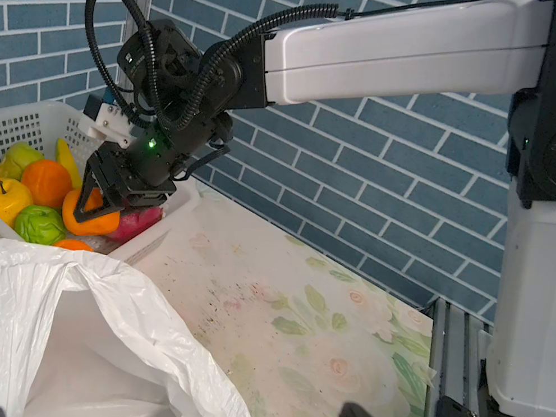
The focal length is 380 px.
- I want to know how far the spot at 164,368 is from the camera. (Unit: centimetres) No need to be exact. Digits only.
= 26
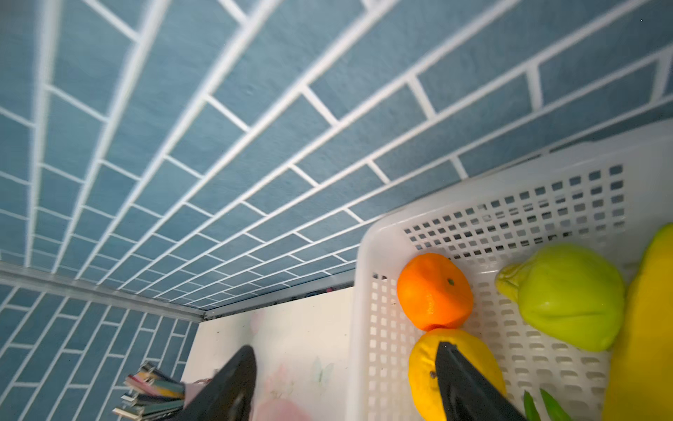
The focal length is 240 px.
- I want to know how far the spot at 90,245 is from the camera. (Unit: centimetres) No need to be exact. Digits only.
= 41
